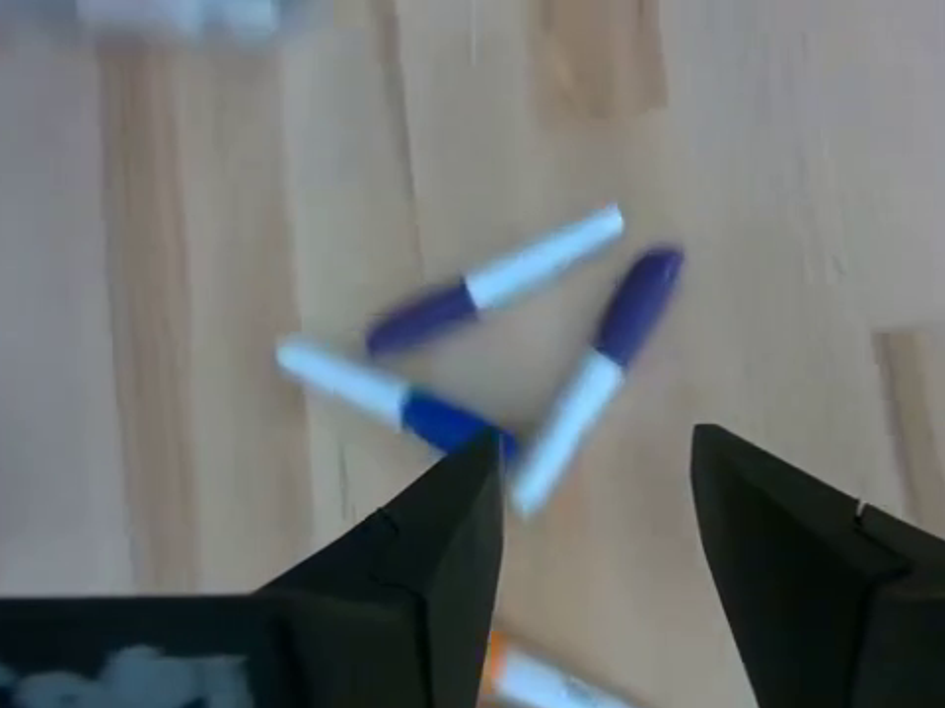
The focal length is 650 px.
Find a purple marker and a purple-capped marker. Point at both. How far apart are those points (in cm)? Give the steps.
Purple marker: pixel (640, 302), depth: about 18.9 cm
Purple-capped marker: pixel (446, 306), depth: about 19.8 cm
Offset in the image plane: about 5.8 cm
Depth offset = 19.8 - 18.9 = 0.9 cm
Straight-line distance = sqrt(offset in the image plane^2 + depth offset^2) = sqrt(5.8^2 + 0.9^2) = 5.9 cm
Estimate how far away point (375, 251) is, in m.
0.21
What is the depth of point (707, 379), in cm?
18.8
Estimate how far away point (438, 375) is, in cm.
20.5
